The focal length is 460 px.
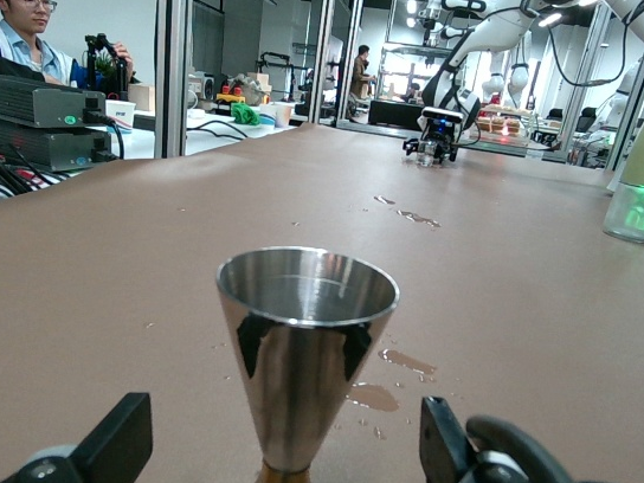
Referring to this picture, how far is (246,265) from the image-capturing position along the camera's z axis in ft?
0.427

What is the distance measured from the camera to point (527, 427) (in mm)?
260

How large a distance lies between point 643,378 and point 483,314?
0.119 m

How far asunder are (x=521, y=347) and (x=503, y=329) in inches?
1.03

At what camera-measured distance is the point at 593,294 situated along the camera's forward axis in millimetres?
479

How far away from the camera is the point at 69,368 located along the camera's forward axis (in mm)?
254

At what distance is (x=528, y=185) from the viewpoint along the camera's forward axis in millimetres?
1123

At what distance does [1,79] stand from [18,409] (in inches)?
25.09

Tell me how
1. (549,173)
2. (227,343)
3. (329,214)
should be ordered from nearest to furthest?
(227,343) → (329,214) → (549,173)

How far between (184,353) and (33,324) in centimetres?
10.1

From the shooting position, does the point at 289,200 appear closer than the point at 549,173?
Yes

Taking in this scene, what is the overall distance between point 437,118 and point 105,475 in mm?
1256

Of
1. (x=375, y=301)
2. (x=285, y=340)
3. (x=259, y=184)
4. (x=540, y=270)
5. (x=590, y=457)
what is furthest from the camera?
(x=259, y=184)

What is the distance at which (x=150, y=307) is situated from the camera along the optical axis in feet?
1.083

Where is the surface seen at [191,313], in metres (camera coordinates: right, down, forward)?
(-0.095, 0.052, 0.330)

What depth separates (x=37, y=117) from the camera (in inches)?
25.70

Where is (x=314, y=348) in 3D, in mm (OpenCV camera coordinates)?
(-2, 24, 102)

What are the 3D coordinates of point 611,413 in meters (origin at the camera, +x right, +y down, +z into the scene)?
(0.179, 0.107, 0.284)

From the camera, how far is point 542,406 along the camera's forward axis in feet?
0.919

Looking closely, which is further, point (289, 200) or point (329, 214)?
point (289, 200)

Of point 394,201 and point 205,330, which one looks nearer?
point 205,330

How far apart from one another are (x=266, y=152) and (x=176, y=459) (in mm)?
932

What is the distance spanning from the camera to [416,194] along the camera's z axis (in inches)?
33.00
